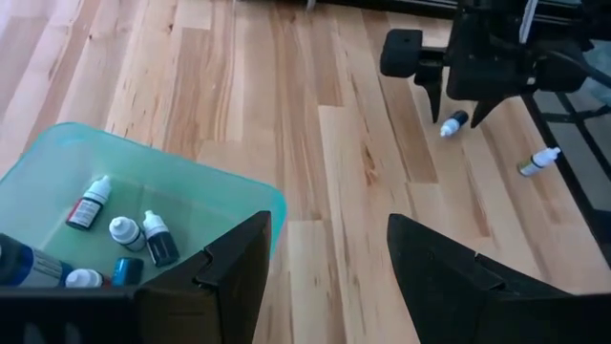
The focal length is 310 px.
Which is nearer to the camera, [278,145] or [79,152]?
[79,152]

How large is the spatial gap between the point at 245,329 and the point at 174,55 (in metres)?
0.375

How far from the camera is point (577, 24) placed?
1.823ft

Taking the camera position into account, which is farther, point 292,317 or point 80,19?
point 80,19

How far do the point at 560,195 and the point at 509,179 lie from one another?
0.228ft

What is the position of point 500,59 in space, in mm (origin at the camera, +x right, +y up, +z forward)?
(172, 103, 272)

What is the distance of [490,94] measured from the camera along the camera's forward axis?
28.3 cm

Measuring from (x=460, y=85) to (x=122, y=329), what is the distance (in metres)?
0.310

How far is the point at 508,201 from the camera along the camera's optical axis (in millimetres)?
361

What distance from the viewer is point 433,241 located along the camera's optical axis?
83 millimetres

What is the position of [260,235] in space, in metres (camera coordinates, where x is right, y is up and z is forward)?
(-0.013, -0.017, 0.086)

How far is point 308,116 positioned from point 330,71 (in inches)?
3.33

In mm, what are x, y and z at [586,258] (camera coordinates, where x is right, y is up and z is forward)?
(313, -93, 343)

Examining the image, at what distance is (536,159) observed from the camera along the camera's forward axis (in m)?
0.365

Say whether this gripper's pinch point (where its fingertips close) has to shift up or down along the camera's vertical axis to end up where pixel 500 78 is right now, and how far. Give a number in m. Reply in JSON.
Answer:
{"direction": "up", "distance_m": 0.104}

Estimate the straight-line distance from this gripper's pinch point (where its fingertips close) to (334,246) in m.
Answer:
0.193

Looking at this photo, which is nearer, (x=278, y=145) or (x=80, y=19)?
(x=278, y=145)

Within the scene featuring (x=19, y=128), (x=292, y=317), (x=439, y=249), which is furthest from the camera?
(x=19, y=128)

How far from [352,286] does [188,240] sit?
6.00 inches

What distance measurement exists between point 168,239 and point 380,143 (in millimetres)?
247

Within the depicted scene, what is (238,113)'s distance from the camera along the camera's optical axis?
0.348 metres

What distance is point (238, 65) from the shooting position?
0.381 meters

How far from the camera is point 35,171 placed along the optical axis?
0.252 m

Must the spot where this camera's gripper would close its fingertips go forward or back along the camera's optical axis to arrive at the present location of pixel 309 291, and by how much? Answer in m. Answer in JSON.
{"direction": "forward", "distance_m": 0.162}

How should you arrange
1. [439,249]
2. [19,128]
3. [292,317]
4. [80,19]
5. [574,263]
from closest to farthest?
1. [439,249]
2. [292,317]
3. [19,128]
4. [574,263]
5. [80,19]

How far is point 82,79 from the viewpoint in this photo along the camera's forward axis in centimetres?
32.9

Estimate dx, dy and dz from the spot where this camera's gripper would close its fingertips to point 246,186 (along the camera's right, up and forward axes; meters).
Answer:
(-0.064, 0.009, 0.165)
